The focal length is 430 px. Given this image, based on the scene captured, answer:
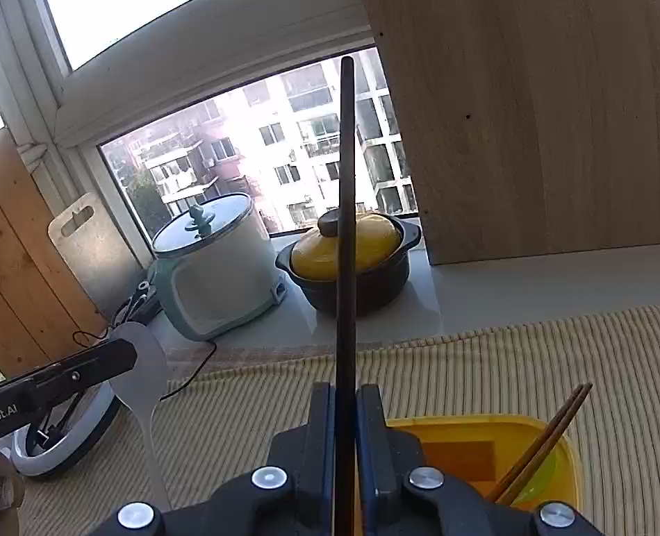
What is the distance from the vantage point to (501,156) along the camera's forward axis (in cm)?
48.9

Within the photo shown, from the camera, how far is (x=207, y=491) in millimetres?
385

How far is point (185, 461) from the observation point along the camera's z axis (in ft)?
1.404

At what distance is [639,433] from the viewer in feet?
0.927

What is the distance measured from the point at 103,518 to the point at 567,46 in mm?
764

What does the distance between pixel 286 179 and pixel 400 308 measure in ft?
1.024

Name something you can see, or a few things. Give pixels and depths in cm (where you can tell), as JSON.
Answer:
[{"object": "yellow bin", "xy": [472, 434], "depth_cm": 22.5}, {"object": "striped cloth", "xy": [647, 425], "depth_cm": 28.6}, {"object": "black chopstick", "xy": [346, 230]}]

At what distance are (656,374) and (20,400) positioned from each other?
49.0 centimetres

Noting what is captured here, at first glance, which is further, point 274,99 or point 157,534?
point 274,99

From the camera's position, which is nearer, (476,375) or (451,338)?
(476,375)

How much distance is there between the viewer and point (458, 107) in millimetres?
474

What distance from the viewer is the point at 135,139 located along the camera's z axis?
2.411 feet

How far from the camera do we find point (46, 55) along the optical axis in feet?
1.931

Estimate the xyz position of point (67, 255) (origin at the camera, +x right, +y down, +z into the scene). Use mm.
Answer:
(-488, -27, 690)

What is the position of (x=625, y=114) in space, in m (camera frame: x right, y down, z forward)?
(0.357, -0.190, 0.404)

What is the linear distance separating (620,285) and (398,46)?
1.298ft

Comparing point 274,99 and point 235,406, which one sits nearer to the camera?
point 235,406

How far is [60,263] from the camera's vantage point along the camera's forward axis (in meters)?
0.673
